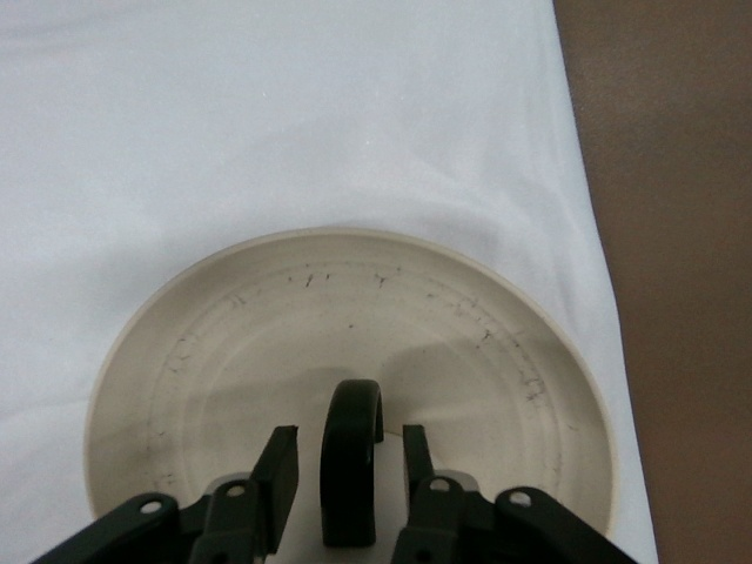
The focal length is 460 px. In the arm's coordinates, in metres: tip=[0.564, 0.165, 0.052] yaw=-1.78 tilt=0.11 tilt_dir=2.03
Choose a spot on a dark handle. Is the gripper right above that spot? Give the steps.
Dark handle: at (350, 452)
Where the gripper would land: (348, 449)
Offset right in the image ≈ 0.005 m
Offset up in the image ≈ 0.012 m
Image right, in the arm's axes = (cos(yaw), sin(yaw)) = (cos(-1.78), sin(-1.78)) = (-0.208, -0.978)
Image up, in the arm's axes = (-sin(yaw), cos(yaw)) = (0.978, -0.208)
Move = offset right × image right + offset up × image up = 0.005 × (-0.208, -0.978) + 0.012 × (0.978, -0.208) = (0.011, -0.007) m
New position = tip + move = (0.564, 0.165) + (0.011, -0.007) = (0.575, 0.158) m
Length of the move = √(0.011² + (-0.007)²) = 0.013 m
Lined up (within 0.02 m)? 0.013 < 0.02, so yes
